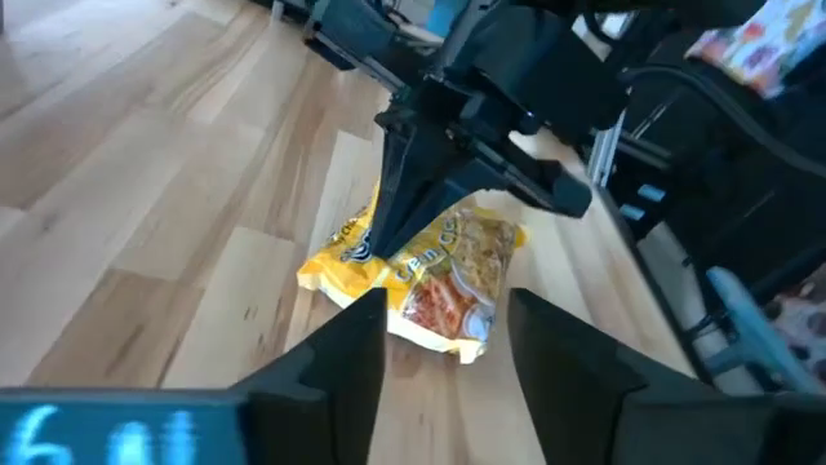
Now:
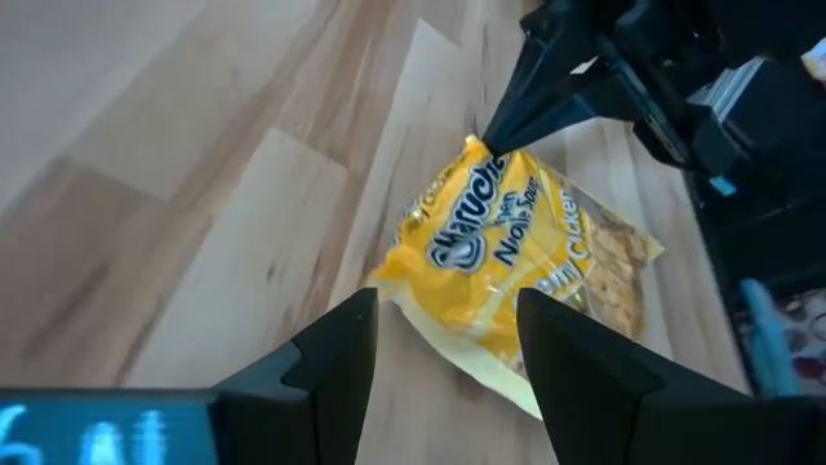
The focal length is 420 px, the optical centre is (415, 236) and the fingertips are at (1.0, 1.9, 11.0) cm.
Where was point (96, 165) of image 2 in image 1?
[130, 269]
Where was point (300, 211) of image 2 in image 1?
[262, 274]
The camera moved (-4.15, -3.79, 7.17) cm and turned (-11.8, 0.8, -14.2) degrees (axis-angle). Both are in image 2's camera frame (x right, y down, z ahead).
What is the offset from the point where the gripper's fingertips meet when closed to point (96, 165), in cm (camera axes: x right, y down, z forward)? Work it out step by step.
Same point in image 1: (130, 269)
Lens distortion: small
With the camera's turn undone = (130, 269) rotated by (11.8, -0.8, 14.2) degrees = (126, 109)
Parallax in y = 109 - 165 = -56 px
Pixels from centre = 109 - 236 = -127 px
Depth = (focal length * move down - pixels from centre * move ahead) / parallax = (420 * (-3.79) - (-127) * 7.17) / (-56) = (-1591.8 - (-910.59)) / (-56) = -681.21 / (-56) = 12.2 cm
Right of the camera: about -9.5 cm
Down from the camera: about -2.1 cm
Offset = (right, down, depth) - fingertips = (-9.5, -2.1, 12.2) - (1.0, 1.9, 11.0) = (-10.5, -4.0, 1.2) cm
Between the fingers? no
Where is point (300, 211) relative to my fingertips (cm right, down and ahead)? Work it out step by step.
Same point in image 1: (262, 274)
Lens distortion: small
With the camera's turn undone = (262, 274) rotated by (11.8, -0.8, 14.2) degrees = (260, 148)
Parallax in y = 148 - 211 = -63 px
Pixels from centre = 148 - 236 = -88 px
Depth = (focal length * move down - pixels from centre * move ahead) / parallax = (420 * (-3.79) - (-88) * 7.17) / (-63) = (-1591.8 - (-630.96)) / (-63) = -960.84 / (-63) = 15.3 cm
Right of the camera = (x - centre x) * depth / focal length = (300 - 415) * 15.3 / 420 = -4.2 cm
Down from the camera = (y - centre y) * depth / focal length = (211 - 236) * 15.3 / 420 = -0.9 cm
Offset = (right, down, depth) - fingertips = (-4.2, -0.9, 15.3) - (1.0, 1.9, 11.0) = (-5.2, -2.8, 4.3) cm
Between the fingers? no
